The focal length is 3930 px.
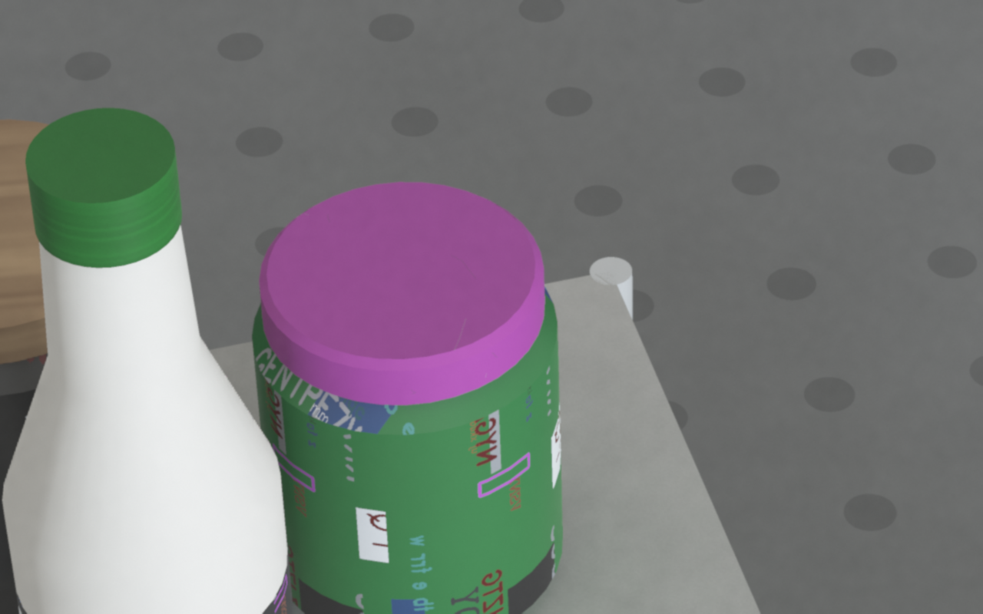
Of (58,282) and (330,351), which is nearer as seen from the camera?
(58,282)

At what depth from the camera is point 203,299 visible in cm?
143.2

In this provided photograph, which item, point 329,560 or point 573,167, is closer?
point 329,560

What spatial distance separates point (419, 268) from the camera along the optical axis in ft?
3.137

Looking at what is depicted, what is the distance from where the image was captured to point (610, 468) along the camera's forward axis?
3.433ft

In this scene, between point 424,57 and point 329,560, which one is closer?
point 329,560

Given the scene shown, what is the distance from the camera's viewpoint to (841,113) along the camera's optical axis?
1.501 metres

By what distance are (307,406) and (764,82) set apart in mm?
598

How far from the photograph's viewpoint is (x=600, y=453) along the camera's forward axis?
3.447 ft

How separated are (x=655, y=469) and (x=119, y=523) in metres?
0.255

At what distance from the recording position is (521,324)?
0.944 metres

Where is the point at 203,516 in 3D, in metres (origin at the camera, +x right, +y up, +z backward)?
(-0.060, -0.044, -0.825)

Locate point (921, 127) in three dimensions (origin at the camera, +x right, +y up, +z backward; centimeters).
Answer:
(16.3, 6.8, -149.3)

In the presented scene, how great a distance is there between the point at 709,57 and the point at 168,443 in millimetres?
739

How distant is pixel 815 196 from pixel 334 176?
18.1cm

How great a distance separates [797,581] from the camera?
131.7 cm

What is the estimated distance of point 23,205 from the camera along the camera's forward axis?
3.106 ft
